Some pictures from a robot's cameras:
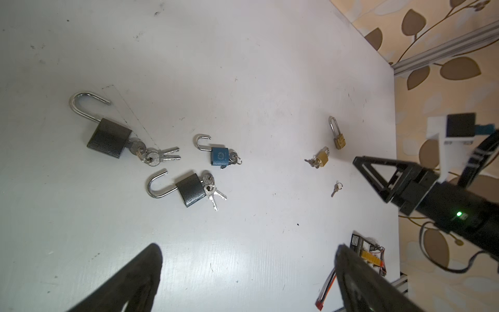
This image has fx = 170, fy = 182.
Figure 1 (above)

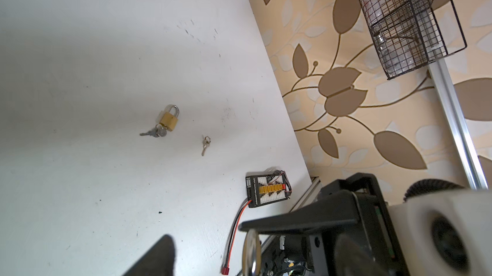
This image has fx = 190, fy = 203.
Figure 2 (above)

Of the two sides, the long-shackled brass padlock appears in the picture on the left.
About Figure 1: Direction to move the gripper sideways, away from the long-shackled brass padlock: left.
